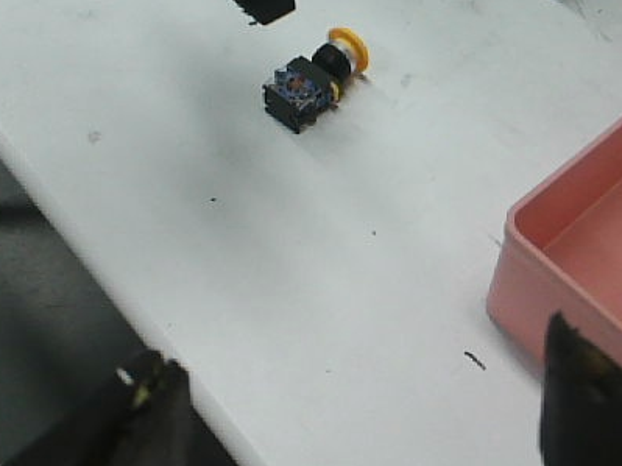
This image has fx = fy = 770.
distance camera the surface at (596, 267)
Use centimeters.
about 47.6 centimeters
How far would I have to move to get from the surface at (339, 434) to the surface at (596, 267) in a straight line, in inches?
about 7.6 inches
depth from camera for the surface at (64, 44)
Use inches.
about 22.0 inches
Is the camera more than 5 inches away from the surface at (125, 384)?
no
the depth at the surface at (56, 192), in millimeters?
about 496 millimeters
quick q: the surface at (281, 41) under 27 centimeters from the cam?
no
